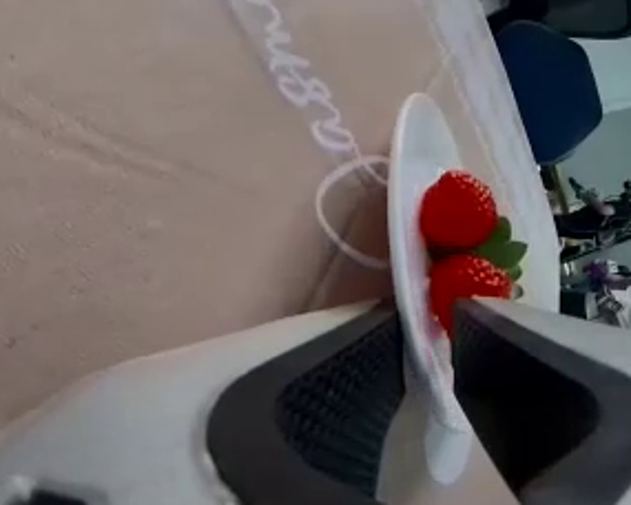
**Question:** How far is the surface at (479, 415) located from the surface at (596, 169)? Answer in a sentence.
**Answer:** It comes to 437.0 centimeters.

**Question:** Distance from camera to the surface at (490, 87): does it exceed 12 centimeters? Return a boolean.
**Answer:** true

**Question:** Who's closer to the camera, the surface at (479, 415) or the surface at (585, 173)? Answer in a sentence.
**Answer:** That would be the surface at (479, 415).

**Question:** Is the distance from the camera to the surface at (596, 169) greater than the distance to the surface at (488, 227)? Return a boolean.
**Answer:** true

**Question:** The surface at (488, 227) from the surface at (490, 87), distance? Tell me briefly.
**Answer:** Somewhere around 24.9 centimeters.

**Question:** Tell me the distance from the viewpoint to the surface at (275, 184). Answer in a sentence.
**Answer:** I'd estimate 10.7 centimeters.

